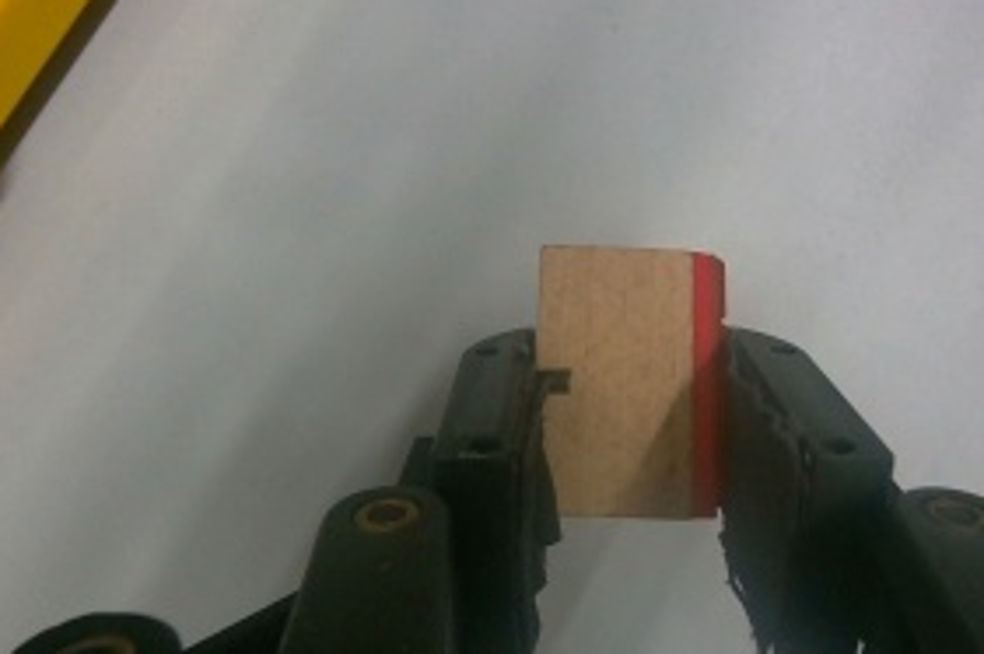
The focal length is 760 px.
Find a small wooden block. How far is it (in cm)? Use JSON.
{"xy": [632, 299], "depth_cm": 8.7}
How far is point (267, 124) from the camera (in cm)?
16.2
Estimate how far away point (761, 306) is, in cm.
15.1
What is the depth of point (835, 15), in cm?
16.0
